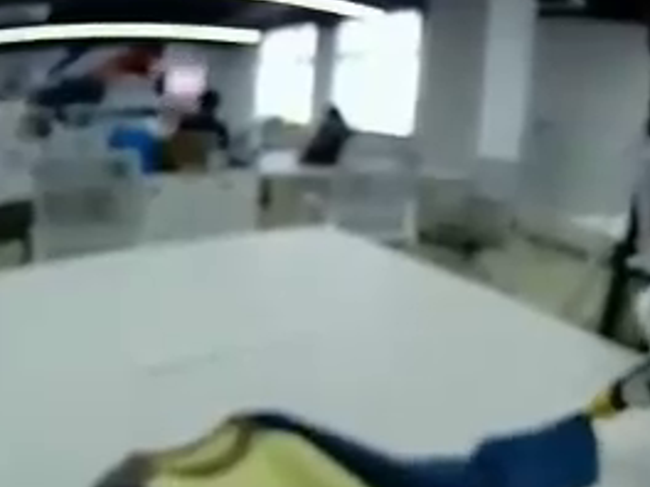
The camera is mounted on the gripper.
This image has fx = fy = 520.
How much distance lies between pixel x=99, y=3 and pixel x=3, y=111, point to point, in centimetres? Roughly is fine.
189
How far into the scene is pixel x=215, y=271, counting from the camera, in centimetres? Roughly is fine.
106
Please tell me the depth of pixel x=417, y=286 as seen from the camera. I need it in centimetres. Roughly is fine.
106
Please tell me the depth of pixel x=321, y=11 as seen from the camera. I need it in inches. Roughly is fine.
259
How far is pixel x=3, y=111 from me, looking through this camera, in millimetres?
5099
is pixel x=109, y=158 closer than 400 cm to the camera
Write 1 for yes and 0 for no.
1
